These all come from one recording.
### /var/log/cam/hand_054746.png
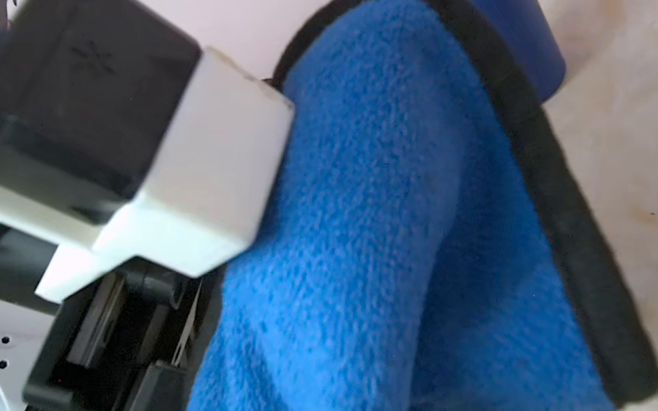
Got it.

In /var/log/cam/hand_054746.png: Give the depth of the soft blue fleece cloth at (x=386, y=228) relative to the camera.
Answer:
7.7 centimetres
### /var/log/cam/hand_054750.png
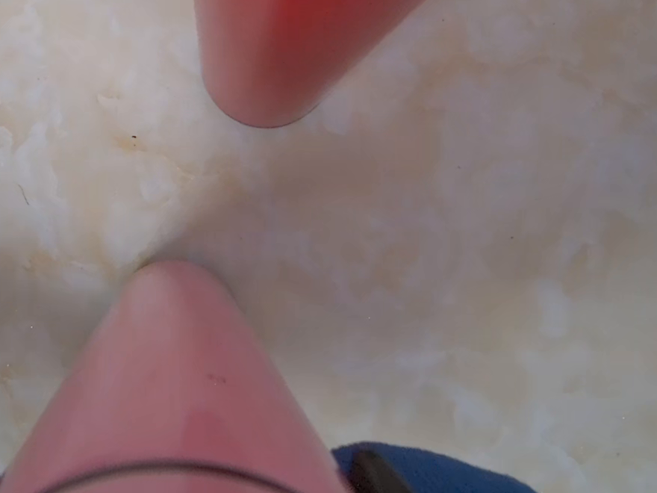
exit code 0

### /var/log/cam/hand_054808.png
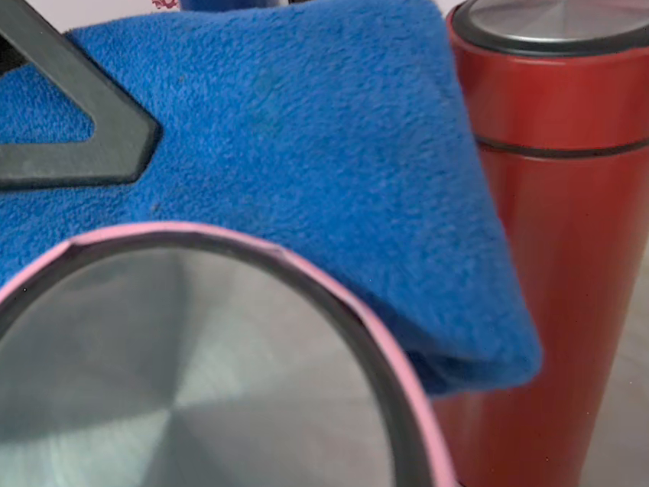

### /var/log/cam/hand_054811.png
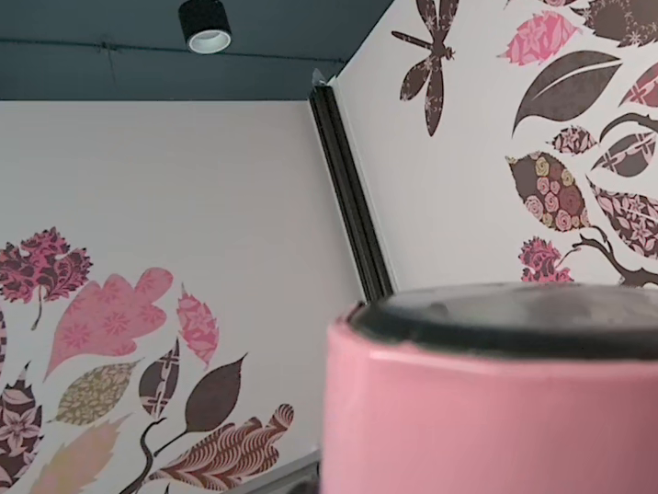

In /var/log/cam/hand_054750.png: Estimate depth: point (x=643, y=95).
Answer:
29.7 centimetres
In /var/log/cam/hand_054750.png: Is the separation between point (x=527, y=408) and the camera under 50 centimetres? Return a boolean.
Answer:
true
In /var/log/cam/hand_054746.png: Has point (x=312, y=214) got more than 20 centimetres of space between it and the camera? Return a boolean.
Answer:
false
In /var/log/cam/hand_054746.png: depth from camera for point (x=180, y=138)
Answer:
7.8 centimetres
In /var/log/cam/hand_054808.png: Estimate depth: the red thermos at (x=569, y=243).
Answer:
21.2 centimetres
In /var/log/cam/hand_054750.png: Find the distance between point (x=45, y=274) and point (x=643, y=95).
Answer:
30.2 centimetres
